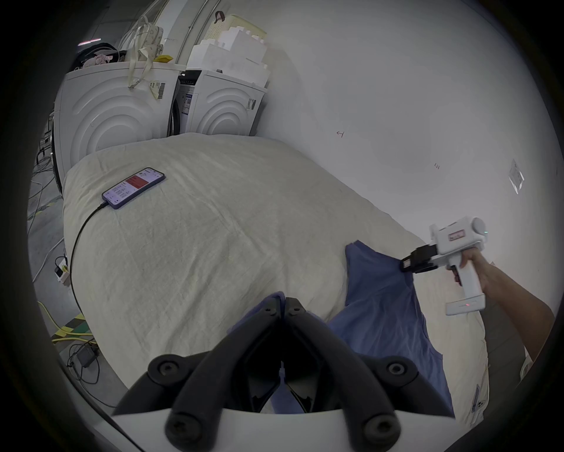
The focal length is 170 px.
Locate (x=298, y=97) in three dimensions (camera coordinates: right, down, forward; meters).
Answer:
(0.116, -0.920, 0.955)

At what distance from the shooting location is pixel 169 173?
14.51 inches

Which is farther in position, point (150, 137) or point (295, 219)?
point (150, 137)

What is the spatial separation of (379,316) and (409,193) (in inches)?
36.70

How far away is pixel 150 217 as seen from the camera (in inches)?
10.10

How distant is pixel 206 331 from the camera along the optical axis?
0.176 meters

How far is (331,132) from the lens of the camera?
0.964 metres

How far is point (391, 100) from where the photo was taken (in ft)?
2.225

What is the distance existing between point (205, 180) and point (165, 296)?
31.6cm

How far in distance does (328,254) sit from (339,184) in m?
0.634

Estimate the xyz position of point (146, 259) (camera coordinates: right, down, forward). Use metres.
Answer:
(-0.214, 0.053, 0.202)

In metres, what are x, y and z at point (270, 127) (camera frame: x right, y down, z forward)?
(-0.089, -0.774, 1.150)

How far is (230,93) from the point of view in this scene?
0.721 m

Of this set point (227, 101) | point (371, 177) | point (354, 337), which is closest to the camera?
point (354, 337)

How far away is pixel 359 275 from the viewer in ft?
1.151

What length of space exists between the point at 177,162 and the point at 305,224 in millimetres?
421

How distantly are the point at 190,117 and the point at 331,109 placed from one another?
86.0cm

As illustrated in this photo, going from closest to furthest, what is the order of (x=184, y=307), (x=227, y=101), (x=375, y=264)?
(x=184, y=307)
(x=375, y=264)
(x=227, y=101)

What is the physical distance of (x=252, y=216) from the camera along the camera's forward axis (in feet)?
1.231

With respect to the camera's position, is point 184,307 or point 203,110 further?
point 203,110

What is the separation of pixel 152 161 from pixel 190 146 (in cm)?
17.6

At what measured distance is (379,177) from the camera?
928mm

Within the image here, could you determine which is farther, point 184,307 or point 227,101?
point 227,101
